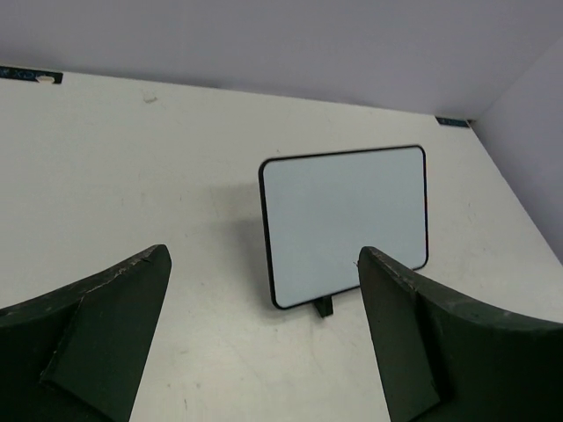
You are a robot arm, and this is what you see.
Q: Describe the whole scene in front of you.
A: Two dark gripper fingers reach in from the bottom of the view over a pale, mostly bare surface. A flat white panel with a thin black border and a small black tab sits near the middle. Plain grey walls rise behind, and small dark strips with markings lie near the far edge of the surface.
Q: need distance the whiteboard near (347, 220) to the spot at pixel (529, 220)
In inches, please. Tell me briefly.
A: approx 21.9 inches
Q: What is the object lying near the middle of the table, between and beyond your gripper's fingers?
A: A white rectangular board with a black edge
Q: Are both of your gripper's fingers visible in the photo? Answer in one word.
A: Yes
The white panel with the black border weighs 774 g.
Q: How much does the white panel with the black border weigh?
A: The white panel weighs 774 g.
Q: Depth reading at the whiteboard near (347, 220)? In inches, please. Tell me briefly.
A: Maybe 20.6 inches.
